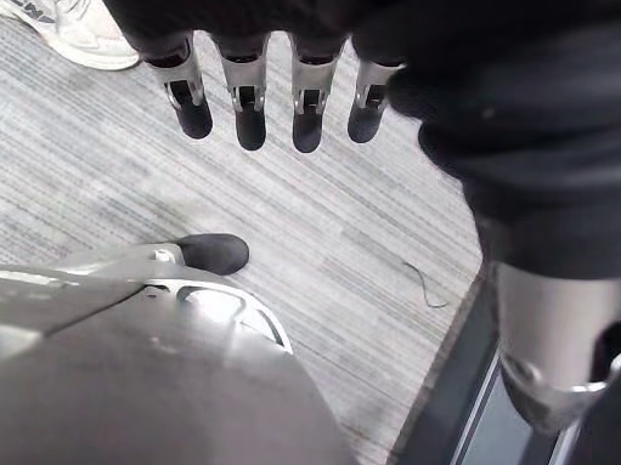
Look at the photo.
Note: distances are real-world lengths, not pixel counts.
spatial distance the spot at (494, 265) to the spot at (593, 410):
71 cm
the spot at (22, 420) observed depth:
7 cm
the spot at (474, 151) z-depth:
6 cm
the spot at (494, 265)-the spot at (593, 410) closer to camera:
the spot at (494, 265)
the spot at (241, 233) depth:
58 cm
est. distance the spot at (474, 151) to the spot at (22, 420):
10 cm
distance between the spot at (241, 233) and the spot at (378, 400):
36 cm
